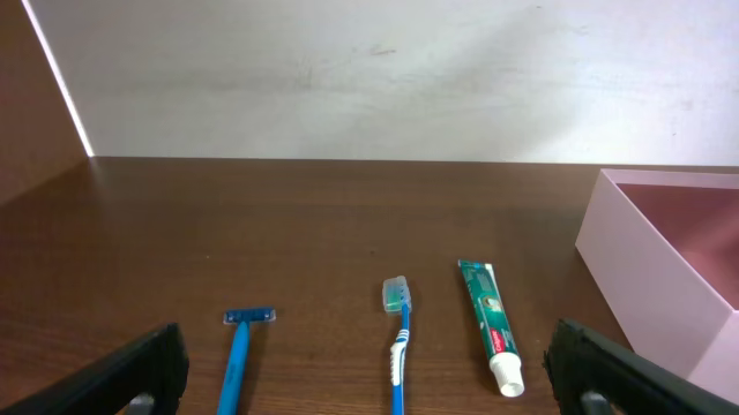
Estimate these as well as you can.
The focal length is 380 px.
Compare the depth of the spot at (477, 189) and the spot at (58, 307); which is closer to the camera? The spot at (58, 307)
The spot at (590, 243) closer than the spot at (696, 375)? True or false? False
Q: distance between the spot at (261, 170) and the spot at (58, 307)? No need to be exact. Roughly 321 millimeters
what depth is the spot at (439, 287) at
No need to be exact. Roughly 357 millimeters
